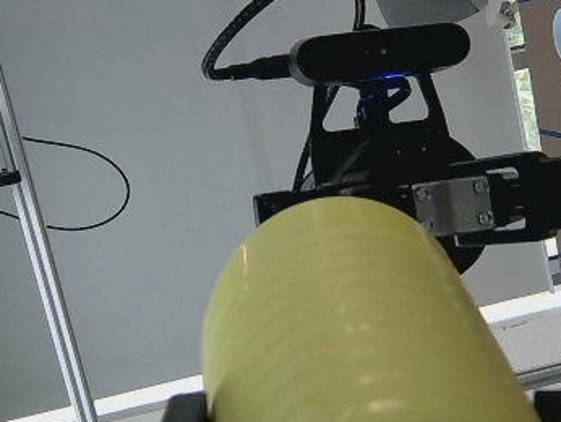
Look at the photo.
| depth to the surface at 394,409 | 120 mm |
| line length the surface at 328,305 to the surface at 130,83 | 2474 mm |
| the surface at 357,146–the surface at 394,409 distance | 224 mm |
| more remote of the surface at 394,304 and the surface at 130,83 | the surface at 130,83 |
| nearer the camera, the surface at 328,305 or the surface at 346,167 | the surface at 328,305 |
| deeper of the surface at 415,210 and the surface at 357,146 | the surface at 357,146 |
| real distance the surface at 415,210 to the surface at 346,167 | 51 mm |
